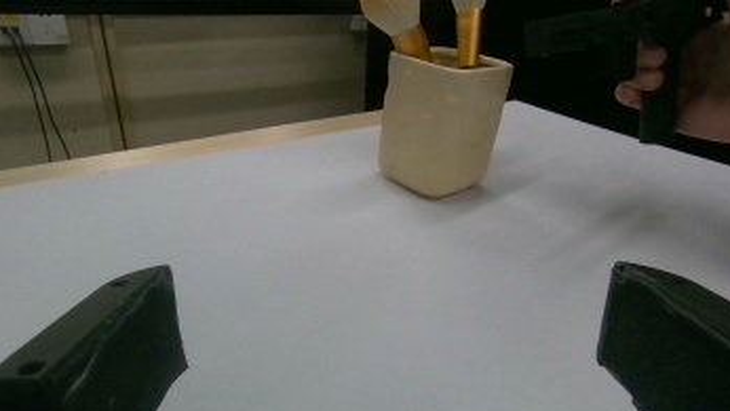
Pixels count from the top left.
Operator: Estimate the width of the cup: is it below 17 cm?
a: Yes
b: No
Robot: a
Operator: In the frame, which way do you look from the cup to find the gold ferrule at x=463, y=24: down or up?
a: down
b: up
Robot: b
